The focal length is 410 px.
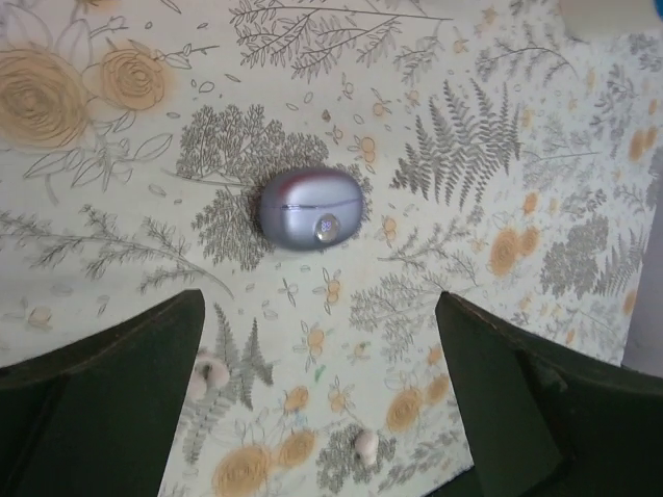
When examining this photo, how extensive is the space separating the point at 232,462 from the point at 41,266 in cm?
16.4

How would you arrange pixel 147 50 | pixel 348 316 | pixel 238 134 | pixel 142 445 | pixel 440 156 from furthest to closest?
pixel 440 156 > pixel 348 316 > pixel 238 134 > pixel 147 50 > pixel 142 445

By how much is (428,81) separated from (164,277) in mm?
217

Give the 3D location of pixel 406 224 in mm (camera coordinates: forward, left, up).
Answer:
(302, -55, 18)

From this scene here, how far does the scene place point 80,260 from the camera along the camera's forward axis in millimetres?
185

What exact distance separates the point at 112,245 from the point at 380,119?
17.7cm

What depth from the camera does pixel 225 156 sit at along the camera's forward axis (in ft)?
0.704

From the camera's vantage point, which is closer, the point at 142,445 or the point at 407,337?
the point at 142,445

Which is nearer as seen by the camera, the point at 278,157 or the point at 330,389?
the point at 278,157

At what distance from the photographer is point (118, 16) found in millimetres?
175

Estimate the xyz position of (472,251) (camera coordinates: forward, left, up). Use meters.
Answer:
(0.356, -0.122, -0.002)

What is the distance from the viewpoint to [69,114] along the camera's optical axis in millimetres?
172

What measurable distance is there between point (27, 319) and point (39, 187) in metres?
0.059

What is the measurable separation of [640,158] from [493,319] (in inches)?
21.76

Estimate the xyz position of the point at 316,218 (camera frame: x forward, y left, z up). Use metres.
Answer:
(0.221, 0.008, 0.016)

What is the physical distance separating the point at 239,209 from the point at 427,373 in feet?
0.745

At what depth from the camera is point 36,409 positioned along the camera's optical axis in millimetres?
62

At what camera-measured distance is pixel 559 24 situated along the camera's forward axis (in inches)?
14.30

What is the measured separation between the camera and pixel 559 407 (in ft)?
0.227

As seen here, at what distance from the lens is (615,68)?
438 mm

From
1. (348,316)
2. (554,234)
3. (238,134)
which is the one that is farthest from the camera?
(554,234)

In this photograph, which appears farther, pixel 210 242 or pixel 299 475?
pixel 299 475

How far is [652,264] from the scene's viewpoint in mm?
633
